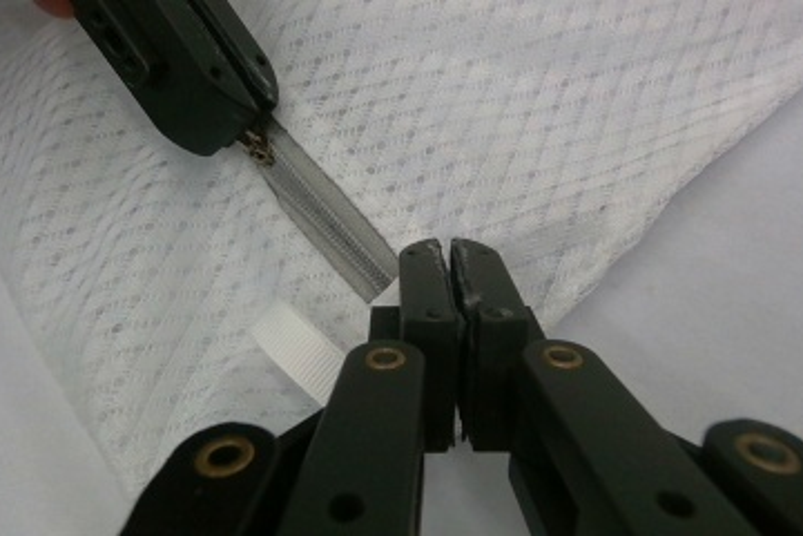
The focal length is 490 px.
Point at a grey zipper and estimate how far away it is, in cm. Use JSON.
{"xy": [324, 213], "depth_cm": 12.9}
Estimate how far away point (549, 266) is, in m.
0.11
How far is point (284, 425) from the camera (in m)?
0.10
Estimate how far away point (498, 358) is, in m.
0.07
